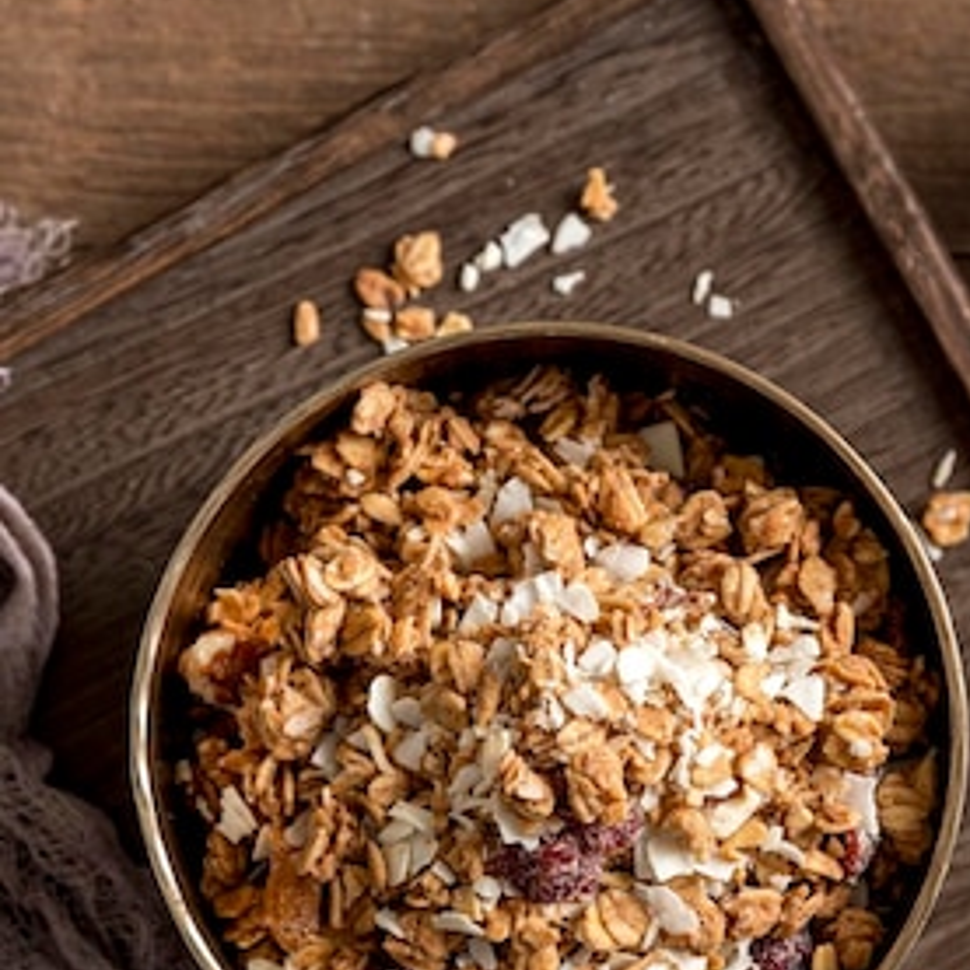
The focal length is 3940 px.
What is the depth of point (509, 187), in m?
0.74
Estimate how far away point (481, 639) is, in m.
0.66
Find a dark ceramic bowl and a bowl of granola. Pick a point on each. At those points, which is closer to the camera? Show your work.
Dark ceramic bowl: pixel (460, 383), depth ≈ 70.5 cm
Bowl of granola: pixel (551, 740), depth ≈ 63.7 cm
Comparison: 63.7 < 70.5
Closer to the camera: bowl of granola
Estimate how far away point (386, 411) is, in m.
0.69
